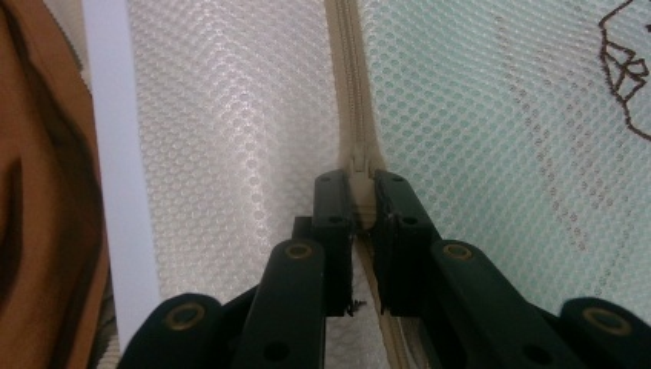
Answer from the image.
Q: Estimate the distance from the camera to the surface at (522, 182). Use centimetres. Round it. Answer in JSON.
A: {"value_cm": 13}
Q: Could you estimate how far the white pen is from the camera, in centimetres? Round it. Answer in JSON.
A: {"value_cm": null}
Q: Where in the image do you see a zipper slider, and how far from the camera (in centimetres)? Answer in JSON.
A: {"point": [361, 165], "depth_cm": 10}
